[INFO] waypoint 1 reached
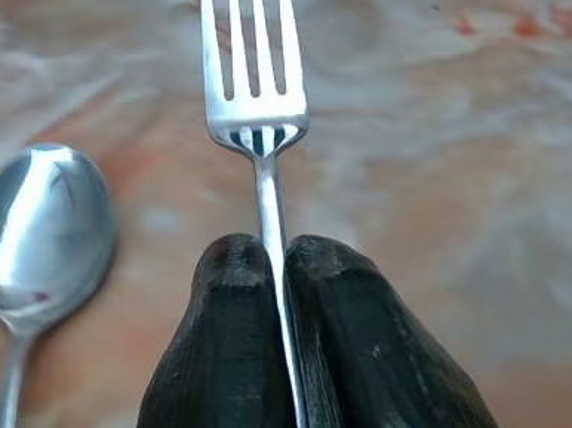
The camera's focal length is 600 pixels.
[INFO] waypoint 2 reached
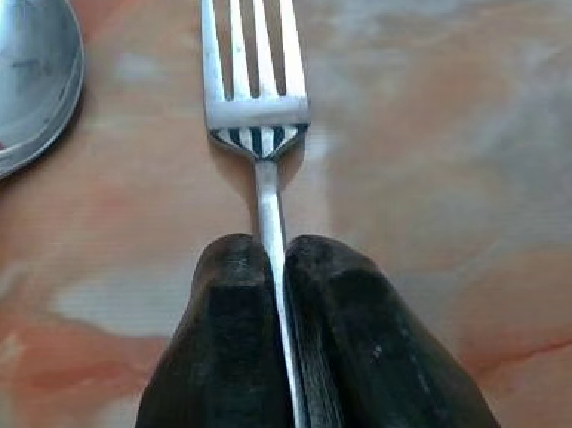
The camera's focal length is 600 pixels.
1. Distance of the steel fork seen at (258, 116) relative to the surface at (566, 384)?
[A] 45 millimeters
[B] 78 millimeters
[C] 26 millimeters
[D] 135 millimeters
[B] 78 millimeters
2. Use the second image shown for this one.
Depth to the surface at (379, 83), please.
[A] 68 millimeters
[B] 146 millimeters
[B] 146 millimeters
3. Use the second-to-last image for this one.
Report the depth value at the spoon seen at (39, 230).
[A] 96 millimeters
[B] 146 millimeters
[B] 146 millimeters
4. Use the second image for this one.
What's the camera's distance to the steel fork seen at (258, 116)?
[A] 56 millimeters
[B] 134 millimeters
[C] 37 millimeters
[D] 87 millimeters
[B] 134 millimeters
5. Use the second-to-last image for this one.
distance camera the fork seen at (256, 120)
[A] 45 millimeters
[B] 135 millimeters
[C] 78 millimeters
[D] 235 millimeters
[B] 135 millimeters
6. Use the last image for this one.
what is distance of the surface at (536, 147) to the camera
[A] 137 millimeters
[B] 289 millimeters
[A] 137 millimeters
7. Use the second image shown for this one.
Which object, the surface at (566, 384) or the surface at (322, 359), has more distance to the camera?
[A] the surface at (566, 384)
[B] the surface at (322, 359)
[A] the surface at (566, 384)
